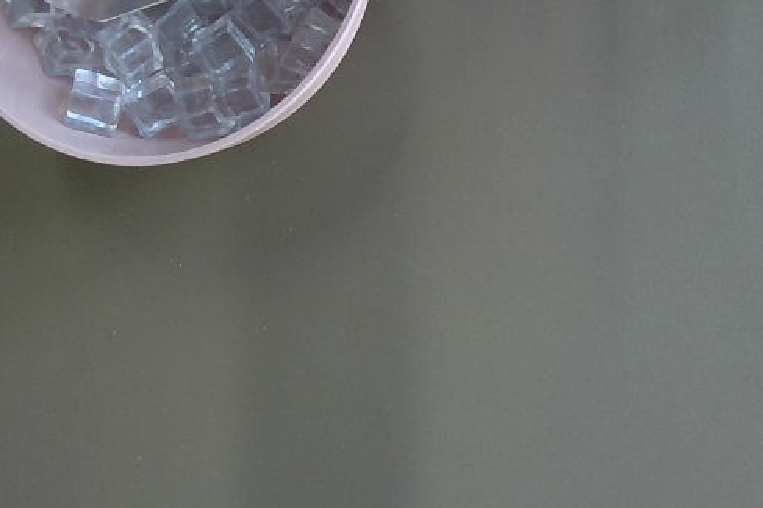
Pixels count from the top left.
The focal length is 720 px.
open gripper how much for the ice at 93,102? I'd put it at 2.3 cm.
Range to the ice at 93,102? About 33.5 cm.
